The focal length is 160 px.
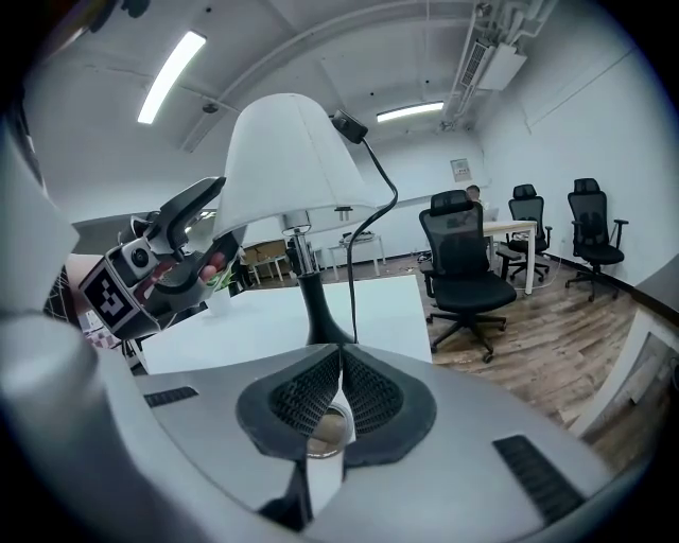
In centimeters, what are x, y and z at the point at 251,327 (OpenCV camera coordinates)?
(-24.5, 16.5, 40.0)

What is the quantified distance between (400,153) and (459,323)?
12.899 feet

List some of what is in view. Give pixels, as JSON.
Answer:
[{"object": "lamp", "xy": [286, 160]}]

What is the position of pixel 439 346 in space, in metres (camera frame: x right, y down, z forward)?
(0.719, 0.567, 0.985)

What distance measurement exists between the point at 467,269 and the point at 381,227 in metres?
3.096

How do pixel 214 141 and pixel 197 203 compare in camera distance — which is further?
pixel 214 141

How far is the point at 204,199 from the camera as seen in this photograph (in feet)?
0.474

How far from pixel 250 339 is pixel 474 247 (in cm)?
146.3

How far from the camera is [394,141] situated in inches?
125.82

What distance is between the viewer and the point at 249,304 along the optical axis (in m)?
0.593

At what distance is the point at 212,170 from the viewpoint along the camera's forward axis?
2631mm

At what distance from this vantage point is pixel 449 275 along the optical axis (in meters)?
1.127

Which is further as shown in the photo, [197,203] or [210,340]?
[210,340]

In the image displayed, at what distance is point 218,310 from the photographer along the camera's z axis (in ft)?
1.653

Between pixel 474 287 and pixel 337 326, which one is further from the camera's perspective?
pixel 474 287

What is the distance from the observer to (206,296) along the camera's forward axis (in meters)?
0.113

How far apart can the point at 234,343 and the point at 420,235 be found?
419.0 centimetres

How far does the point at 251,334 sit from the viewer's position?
1.185 ft
